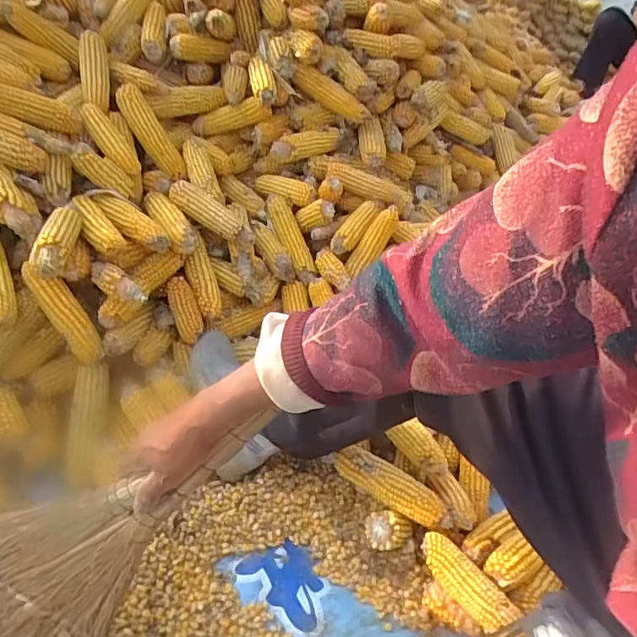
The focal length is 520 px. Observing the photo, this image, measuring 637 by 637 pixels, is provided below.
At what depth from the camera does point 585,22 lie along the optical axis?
6.452 feet

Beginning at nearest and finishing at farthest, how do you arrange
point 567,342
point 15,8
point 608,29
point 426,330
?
1. point 567,342
2. point 426,330
3. point 15,8
4. point 608,29

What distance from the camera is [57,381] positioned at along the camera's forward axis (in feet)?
2.491

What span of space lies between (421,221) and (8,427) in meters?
0.790

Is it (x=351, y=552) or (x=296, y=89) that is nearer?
(x=351, y=552)

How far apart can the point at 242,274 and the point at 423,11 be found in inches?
25.13

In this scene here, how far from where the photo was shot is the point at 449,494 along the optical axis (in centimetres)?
72.3

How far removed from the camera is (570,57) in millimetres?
1926

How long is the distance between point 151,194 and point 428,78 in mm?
611

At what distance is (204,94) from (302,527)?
28.74 inches

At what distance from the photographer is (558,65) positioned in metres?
1.944

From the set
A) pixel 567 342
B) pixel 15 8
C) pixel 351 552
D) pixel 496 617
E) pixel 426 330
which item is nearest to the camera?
pixel 567 342

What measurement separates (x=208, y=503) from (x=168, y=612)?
139 mm

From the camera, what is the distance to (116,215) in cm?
79.2

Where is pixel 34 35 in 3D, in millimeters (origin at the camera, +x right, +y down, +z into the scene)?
(-439, -438, 809)

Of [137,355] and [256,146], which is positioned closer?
[137,355]

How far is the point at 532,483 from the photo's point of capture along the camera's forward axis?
0.510 m

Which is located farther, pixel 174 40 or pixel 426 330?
pixel 174 40

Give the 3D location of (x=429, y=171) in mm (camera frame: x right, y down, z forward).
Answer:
(239, -315, 1127)

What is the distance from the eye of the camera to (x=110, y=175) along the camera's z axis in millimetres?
804

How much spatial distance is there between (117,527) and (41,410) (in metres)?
0.304

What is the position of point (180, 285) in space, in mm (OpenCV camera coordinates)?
(-220, -52, 833)

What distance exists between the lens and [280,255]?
934mm
